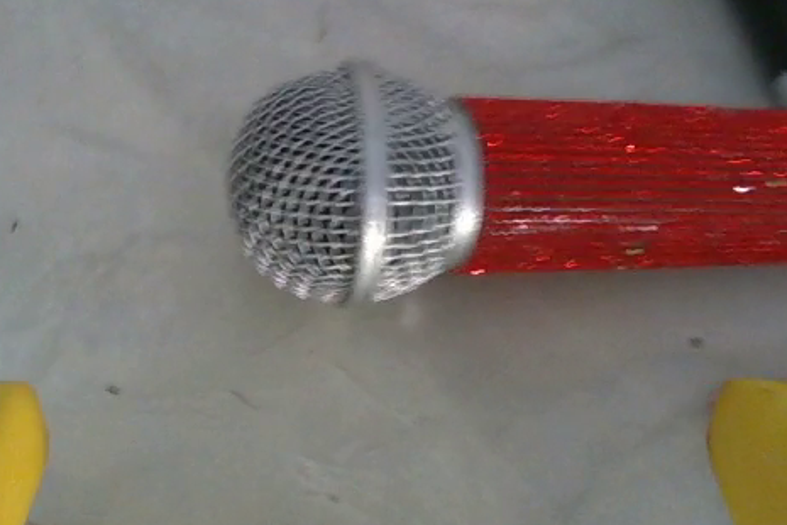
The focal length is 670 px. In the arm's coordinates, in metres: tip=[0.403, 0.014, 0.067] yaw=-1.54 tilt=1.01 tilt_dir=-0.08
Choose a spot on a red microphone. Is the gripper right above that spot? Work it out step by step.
Red microphone: at (584, 187)
Where the gripper would land: (333, 471)
Error right in the image ≈ 0.043 m
Error up in the image ≈ 0.048 m
Image right, in the arm's axes = (cos(yaw), sin(yaw)) = (cos(-1.54), sin(-1.54)) = (0.031, -1.000)
Image up, in the arm's axes = (-sin(yaw), cos(yaw)) = (1.000, 0.031)
Move = error right · image right + error up · image up = 0.043 · (0.031, -1.000) + 0.048 · (1.000, 0.031) = (0.049, -0.042) m
New position = tip + move = (0.403, 0.014) + (0.049, -0.042) = (0.452, -0.028) m
Length of the move = √(0.049² + (-0.042)²) = 0.065 m
Lined up (within 0.02 m)? 0.065 ≥ 0.02, so no
